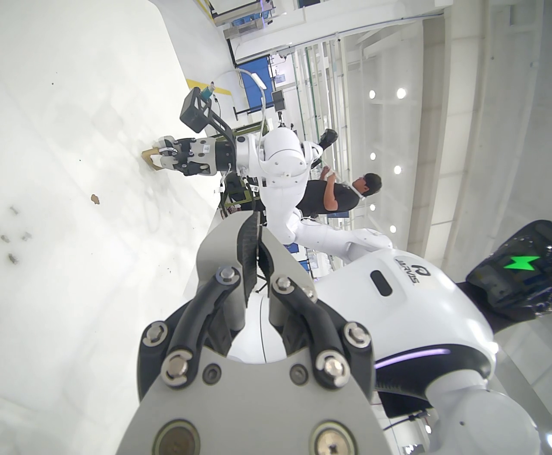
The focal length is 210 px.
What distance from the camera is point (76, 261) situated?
0.228 metres

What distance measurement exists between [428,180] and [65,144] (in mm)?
4919

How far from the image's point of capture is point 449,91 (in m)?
2.680

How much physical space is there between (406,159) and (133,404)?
5.287 m

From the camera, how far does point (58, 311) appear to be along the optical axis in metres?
0.197

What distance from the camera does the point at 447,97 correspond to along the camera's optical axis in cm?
273.9

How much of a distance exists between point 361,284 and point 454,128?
4.005 m

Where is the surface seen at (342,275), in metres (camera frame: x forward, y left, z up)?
(0.482, -0.191, -0.108)

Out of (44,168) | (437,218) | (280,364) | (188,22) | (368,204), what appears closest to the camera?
(280,364)

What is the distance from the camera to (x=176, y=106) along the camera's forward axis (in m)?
0.558

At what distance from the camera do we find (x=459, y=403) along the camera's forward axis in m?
0.269

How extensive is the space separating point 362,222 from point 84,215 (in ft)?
21.270

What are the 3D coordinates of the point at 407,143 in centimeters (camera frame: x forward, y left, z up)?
(398.7, -294.2, 172.4)

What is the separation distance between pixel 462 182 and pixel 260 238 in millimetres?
4597

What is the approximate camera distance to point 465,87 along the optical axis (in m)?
2.616

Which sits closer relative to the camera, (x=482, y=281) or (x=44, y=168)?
(x=44, y=168)

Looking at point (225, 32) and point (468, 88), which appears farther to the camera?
point (225, 32)

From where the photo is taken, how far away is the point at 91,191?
0.267 metres

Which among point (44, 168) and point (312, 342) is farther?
point (44, 168)

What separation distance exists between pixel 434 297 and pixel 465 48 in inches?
161.90

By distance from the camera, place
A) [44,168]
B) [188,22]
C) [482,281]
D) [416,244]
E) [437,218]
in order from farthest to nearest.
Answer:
[416,244] → [437,218] → [188,22] → [482,281] → [44,168]

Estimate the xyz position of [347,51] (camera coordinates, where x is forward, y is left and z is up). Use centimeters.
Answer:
(443.6, -196.5, 403.7)

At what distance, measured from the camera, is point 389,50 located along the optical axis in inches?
151.32
